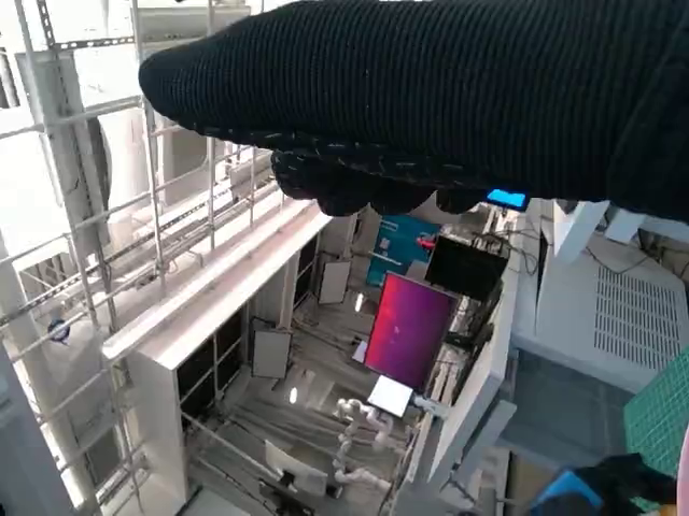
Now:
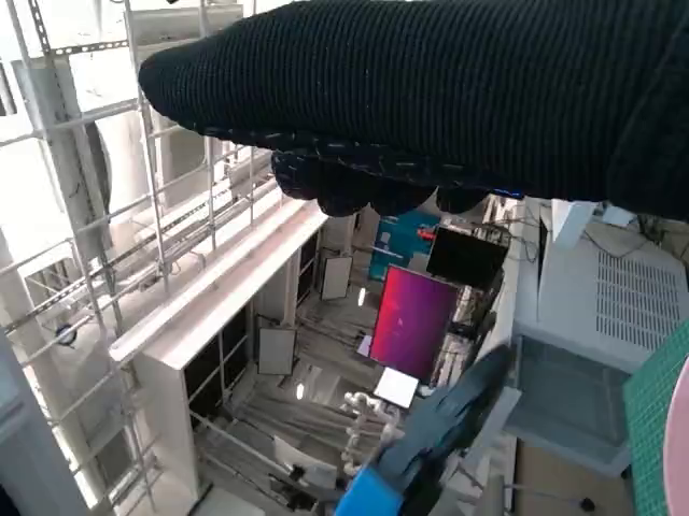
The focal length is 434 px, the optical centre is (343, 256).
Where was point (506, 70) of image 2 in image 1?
on the gripper
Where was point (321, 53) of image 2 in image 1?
moved
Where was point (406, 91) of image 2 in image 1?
moved
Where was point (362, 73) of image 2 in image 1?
moved
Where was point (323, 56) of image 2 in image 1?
moved
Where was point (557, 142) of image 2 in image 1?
on the gripper
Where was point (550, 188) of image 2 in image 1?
on the gripper
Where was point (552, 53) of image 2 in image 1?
on the gripper
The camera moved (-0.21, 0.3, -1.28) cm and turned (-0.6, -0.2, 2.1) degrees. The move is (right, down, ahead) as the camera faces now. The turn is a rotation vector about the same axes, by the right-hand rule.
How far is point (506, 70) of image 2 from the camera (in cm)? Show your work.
Same point in image 1: it moves with the camera, so can't triangulate
Depth ≈ 6.2 cm
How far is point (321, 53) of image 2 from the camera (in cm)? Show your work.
Same point in image 1: it moved, so can't triangulate
Depth ≈ 6.9 cm
